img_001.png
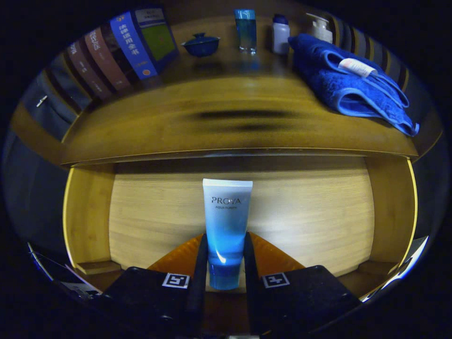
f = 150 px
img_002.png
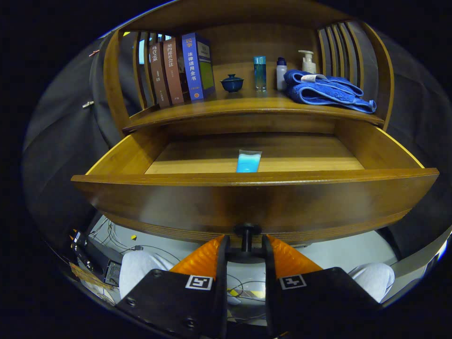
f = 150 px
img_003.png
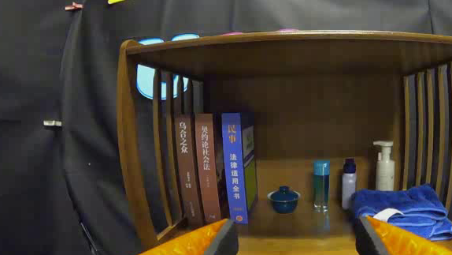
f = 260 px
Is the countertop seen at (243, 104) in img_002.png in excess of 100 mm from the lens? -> yes
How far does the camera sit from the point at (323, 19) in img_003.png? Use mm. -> About 926 mm.
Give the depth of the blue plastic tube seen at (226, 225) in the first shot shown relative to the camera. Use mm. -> The camera is 107 mm from the blue plastic tube seen at (226, 225) in the first shot shown.
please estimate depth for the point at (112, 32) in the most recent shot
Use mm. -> The depth is 1130 mm.
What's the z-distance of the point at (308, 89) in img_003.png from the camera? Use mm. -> Around 651 mm.
